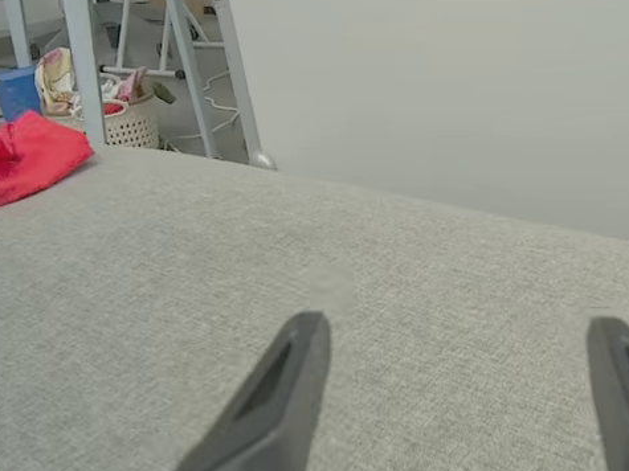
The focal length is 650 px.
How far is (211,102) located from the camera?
2.009 meters

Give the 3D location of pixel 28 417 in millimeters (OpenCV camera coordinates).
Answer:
(-95, 62, 235)

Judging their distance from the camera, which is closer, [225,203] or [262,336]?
[262,336]

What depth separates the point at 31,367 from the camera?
0.857 ft

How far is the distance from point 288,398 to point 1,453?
169 mm

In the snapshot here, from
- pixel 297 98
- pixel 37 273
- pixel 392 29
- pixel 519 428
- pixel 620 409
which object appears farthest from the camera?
pixel 297 98

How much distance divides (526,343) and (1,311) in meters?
0.224

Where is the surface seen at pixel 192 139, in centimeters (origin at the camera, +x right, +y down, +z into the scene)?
(-29.5, -23.7, 171.7)

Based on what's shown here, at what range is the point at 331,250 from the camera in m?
0.314

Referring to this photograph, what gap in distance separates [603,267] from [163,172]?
30.3 centimetres

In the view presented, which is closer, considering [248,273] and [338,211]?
[248,273]

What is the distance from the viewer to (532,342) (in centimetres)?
22.5

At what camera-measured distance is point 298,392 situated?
0.300ft

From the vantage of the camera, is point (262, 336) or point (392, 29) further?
point (392, 29)

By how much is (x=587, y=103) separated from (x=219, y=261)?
13.31 inches

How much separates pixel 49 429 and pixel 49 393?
20mm

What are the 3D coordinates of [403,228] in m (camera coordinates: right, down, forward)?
(0.045, -0.004, 0.333)

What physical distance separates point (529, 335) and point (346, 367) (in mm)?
68

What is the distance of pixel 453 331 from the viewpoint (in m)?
0.238

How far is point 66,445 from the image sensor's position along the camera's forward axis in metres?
0.218

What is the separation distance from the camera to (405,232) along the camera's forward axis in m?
0.329

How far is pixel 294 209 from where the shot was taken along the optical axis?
14.80 inches

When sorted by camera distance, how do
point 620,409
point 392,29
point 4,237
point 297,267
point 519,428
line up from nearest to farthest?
point 620,409
point 519,428
point 297,267
point 4,237
point 392,29
